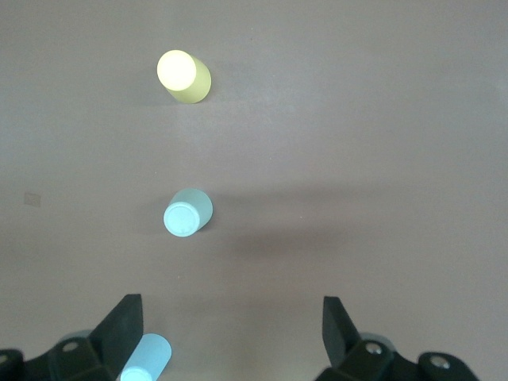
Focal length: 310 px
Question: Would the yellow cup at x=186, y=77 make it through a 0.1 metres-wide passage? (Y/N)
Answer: Y

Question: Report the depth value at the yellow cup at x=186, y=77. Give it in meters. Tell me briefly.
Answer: 0.439 metres.

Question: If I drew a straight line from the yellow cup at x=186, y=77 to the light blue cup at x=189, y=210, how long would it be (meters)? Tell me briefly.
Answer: 0.196 metres

